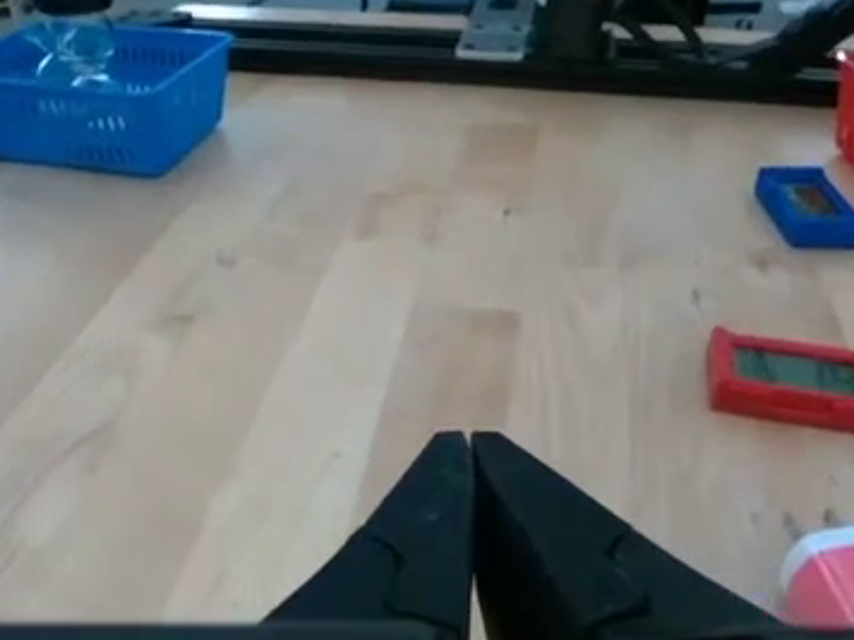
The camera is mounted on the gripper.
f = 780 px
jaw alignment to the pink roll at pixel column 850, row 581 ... Right 11.2 cm, then down 7.9 cm.
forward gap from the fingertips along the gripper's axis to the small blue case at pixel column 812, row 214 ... 29.1 cm.
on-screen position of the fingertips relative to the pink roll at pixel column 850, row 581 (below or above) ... Above.
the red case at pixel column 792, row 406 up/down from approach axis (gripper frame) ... Down 7.2 cm.
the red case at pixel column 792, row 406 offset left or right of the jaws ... Right 13.9 cm.
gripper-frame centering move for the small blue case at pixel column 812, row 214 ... Right 20.2 cm, then down 2.7 cm.
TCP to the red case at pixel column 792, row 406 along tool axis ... 16.4 cm.
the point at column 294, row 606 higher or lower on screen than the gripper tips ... Lower.
